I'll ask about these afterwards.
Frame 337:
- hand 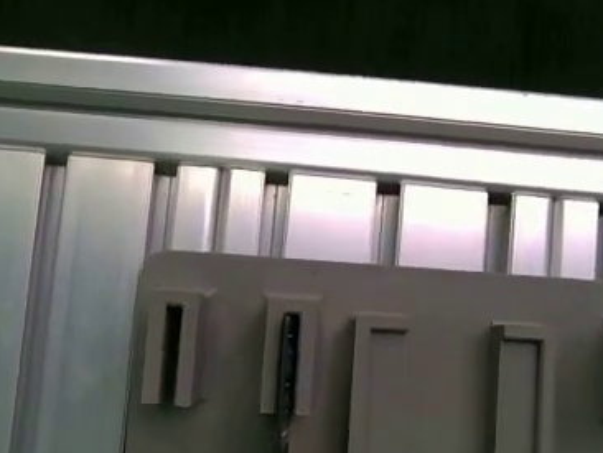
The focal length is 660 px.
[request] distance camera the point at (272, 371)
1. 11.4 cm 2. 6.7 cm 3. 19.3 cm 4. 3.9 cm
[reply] 3
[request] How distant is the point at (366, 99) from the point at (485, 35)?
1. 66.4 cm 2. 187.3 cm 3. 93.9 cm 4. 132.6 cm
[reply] 3
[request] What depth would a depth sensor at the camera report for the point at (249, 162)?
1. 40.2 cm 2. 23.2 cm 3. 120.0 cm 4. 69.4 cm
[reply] 2
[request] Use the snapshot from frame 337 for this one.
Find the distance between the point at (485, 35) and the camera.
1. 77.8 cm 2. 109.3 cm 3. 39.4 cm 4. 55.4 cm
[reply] 2
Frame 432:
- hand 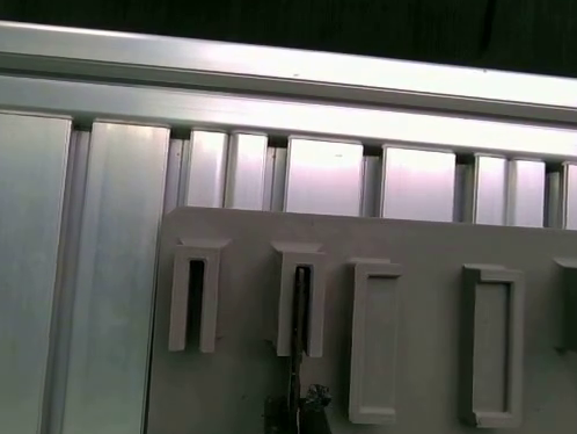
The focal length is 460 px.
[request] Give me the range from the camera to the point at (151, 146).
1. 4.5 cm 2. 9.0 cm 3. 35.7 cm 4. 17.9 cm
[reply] 4
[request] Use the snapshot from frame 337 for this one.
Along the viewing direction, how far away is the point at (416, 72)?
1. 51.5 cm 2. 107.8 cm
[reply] 2
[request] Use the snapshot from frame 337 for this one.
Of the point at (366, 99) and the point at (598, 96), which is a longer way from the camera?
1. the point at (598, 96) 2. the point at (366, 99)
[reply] 1
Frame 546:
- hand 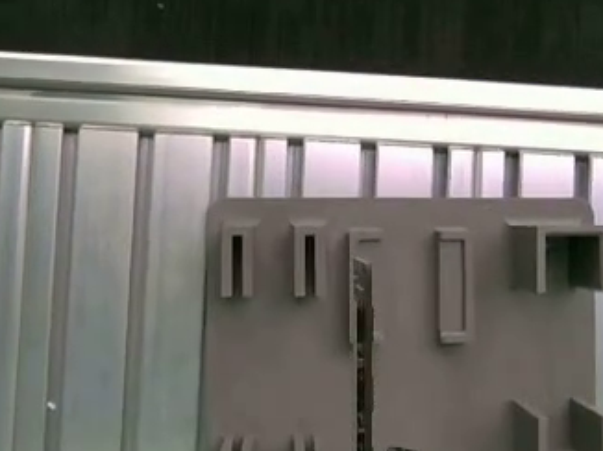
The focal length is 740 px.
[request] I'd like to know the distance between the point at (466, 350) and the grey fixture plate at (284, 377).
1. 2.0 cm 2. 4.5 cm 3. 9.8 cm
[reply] 3
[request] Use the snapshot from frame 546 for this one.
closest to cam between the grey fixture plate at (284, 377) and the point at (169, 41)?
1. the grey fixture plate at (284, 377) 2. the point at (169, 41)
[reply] 1
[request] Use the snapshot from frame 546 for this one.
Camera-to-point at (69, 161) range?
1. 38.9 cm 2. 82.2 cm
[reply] 1
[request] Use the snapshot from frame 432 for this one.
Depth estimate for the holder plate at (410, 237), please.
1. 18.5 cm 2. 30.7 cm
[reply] 1
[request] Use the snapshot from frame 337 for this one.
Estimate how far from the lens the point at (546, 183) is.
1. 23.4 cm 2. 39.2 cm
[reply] 1
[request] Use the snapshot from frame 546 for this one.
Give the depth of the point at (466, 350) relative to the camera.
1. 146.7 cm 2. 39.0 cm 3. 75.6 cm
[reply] 2
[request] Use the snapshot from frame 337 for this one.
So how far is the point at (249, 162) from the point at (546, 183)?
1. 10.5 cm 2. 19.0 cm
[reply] 1
